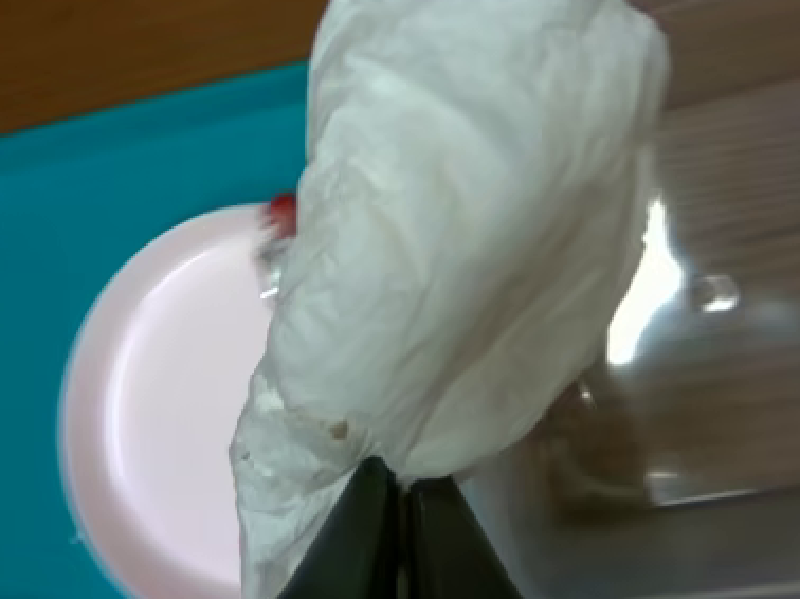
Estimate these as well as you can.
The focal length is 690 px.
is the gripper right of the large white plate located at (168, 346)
Yes

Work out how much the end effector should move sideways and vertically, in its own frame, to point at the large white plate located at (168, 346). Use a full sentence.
Move the gripper 0.112 m to the left and 0.109 m down.

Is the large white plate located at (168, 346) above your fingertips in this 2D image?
Yes.

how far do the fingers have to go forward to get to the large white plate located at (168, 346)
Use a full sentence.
Projected onto the approach axis, the distance from the fingertips to the large white plate located at (168, 346) comes to 0.206 m.

